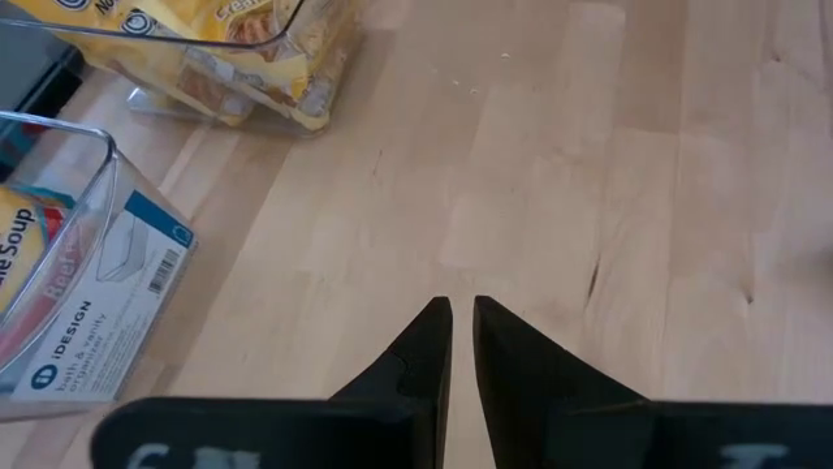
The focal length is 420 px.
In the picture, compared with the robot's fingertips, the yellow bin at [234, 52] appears higher.
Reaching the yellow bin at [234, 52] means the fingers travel 13 cm left, 8 cm up and 19 cm forward.
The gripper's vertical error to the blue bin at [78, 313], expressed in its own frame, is 5 cm down.
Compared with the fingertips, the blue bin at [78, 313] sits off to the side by 18 cm left.
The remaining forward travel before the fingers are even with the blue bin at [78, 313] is 8 cm.
